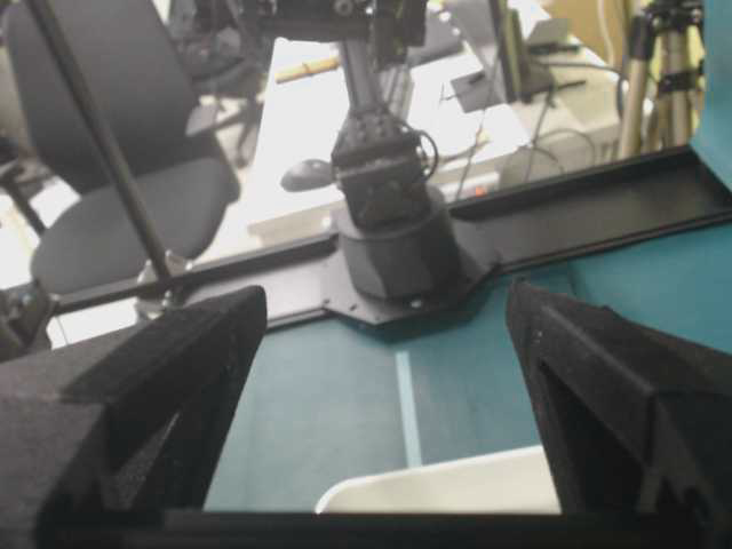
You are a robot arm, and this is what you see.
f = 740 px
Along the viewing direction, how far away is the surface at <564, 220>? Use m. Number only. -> 0.858
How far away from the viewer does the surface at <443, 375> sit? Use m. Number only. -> 0.694
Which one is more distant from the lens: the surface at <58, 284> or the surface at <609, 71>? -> surface at <58, 284>
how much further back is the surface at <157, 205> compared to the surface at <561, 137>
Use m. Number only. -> 0.723
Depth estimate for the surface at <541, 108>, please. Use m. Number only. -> 1.196
